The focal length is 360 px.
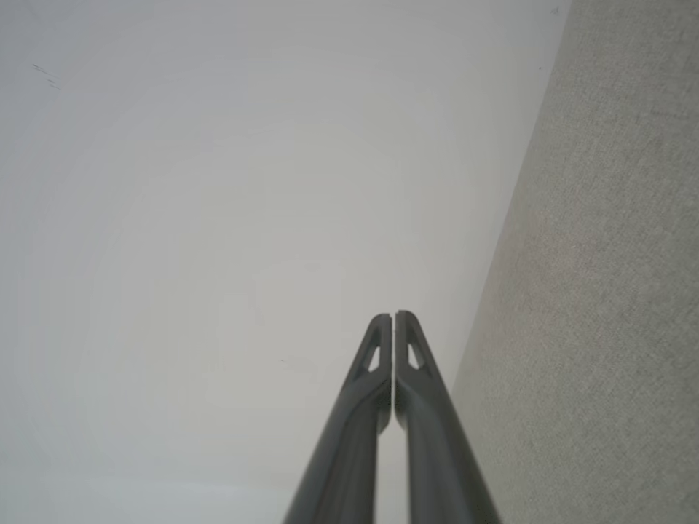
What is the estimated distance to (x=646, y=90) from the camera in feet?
0.59

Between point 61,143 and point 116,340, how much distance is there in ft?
1.18

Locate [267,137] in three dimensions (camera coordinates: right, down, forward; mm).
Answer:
(-118, -181, 535)

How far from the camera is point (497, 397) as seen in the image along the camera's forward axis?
13.67 inches

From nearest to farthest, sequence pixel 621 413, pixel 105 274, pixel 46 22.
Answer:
1. pixel 621 413
2. pixel 46 22
3. pixel 105 274

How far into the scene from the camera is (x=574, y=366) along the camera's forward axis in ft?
0.73

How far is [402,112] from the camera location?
513 millimetres

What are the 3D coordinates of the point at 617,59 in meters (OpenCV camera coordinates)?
(0.172, -0.131, 0.210)

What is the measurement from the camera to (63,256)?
0.62 meters

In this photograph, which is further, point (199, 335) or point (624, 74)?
point (199, 335)

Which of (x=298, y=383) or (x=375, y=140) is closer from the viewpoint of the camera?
(x=375, y=140)

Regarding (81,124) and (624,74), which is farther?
(81,124)

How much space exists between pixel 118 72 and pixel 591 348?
612 mm

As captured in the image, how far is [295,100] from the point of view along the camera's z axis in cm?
51.2

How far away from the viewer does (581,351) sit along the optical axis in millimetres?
216

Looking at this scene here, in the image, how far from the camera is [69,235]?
603mm

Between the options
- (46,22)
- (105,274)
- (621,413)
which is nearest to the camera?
(621,413)

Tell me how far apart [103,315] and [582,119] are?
0.77 meters

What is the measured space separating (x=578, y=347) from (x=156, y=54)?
1.883 feet

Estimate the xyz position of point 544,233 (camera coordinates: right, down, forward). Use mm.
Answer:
(160, -24, 281)

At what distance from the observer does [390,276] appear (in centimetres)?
64.1

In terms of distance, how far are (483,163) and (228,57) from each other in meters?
0.39

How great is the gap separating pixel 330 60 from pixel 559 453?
0.51 meters
